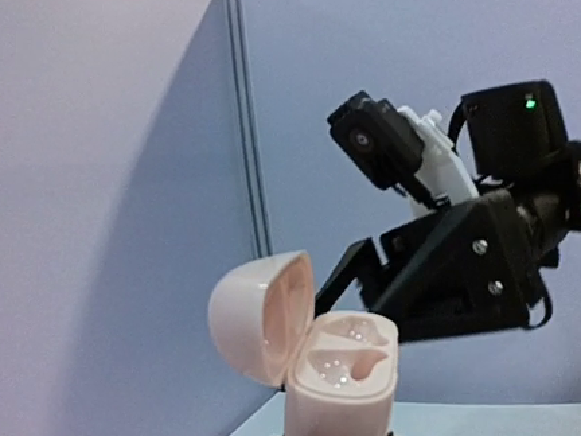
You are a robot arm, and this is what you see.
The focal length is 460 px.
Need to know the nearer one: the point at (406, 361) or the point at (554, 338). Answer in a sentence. Between the point at (554, 338) and the point at (406, 361), the nearer to the camera turns out to be the point at (554, 338).
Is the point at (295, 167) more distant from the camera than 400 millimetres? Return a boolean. true
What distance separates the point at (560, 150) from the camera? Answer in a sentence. The camera is separated from the point at (560, 150) by 277 millimetres.
